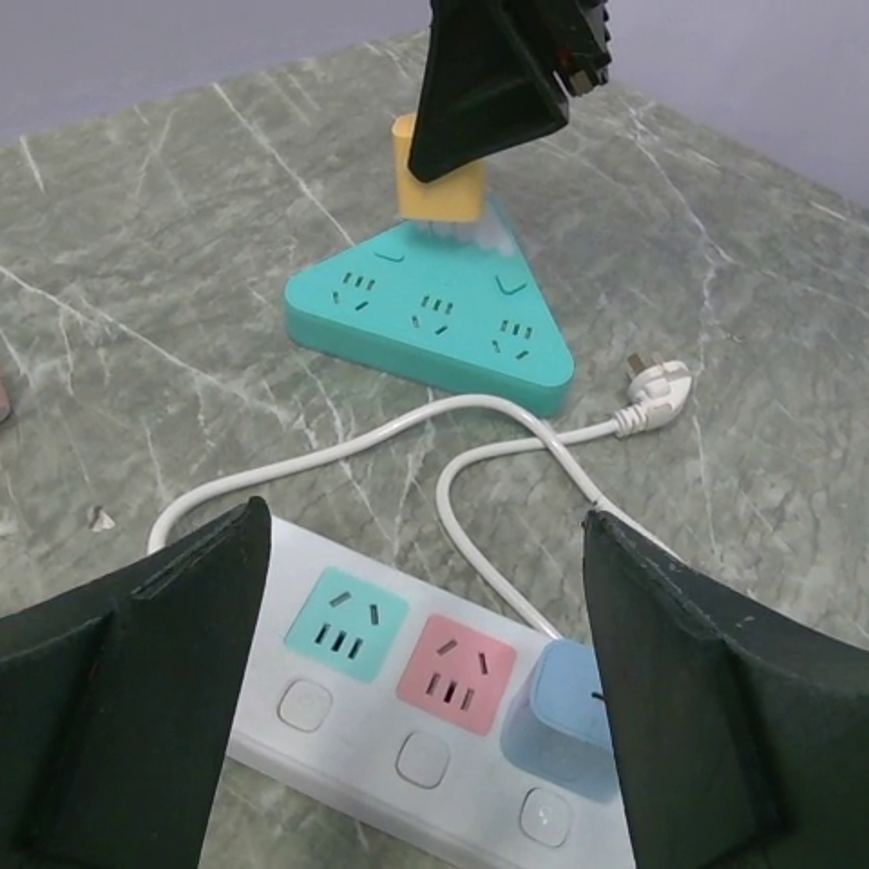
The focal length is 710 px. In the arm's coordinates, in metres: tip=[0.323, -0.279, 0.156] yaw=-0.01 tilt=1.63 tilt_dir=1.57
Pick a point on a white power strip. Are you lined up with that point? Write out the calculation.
White power strip: pixel (384, 688)
Where the gripper would land if it went straight down: (384, 720)
Error right in the image ~ -0.001 m
Error up in the image ~ 0.010 m
Image right, in the arm's axes = (cos(yaw), sin(yaw)) = (cos(-0.01), sin(-0.01)) = (1.000, -0.010)
Image up, in the arm's axes = (-sin(yaw), cos(yaw)) = (0.010, 1.000)
Move = error right * image right + error up * image up = -0.001 * (1.000, -0.010) + 0.010 * (0.010, 1.000) = (-0.001, 0.010) m
Goal = tip + move = (0.323, -0.279) + (-0.001, 0.010) = (0.322, -0.269) m
Distance to move = sqrt((-0.001)**2 + 0.010**2) = 0.010 m
Lined up (within 0.02 m)? 0.010 < 0.02, so yes
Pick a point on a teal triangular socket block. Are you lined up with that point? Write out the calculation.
Teal triangular socket block: pixel (437, 306)
Where the gripper would land if it went straight down: (384, 720)
Error right in the image ~ 0.010 m
Error up in the image ~ 0.205 m
Image right, in the arm's axes = (cos(yaw), sin(yaw)) = (cos(-0.01), sin(-0.01)) = (1.000, -0.010)
Image up, in the arm's axes = (-sin(yaw), cos(yaw)) = (0.010, 1.000)
Move = error right * image right + error up * image up = 0.010 * (1.000, -0.010) + 0.205 * (0.010, 1.000) = (0.012, 0.205) m
Goal = tip + move = (0.323, -0.279) + (0.012, 0.205) = (0.335, -0.074) m
Distance to move = sqrt(0.012**2 + 0.205**2) = 0.205 m
Lined up (within 0.02 m)? 0.205 >= 0.02, so no
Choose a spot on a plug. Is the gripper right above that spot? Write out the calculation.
Plug: pixel (556, 732)
Where the gripper would land if it went straight down: (384, 720)
Error right in the image ~ 0.046 m
Error up in the image ~ -0.015 m
Image right, in the arm's axes = (cos(yaw), sin(yaw)) = (cos(-0.01), sin(-0.01)) = (1.000, -0.010)
Image up, in the arm's axes = (-sin(yaw), cos(yaw)) = (0.010, 1.000)
Move = error right * image right + error up * image up = 0.046 * (1.000, -0.010) + (-0.015) * (0.010, 1.000) = (0.046, -0.015) m
Goal = tip + move = (0.323, -0.279) + (0.046, -0.015) = (0.369, -0.294) m
Distance to move = sqrt(0.046**2 + (-0.015)**2) = 0.048 m
Lined up (within 0.02 m)? 0.048 >= 0.02, so no
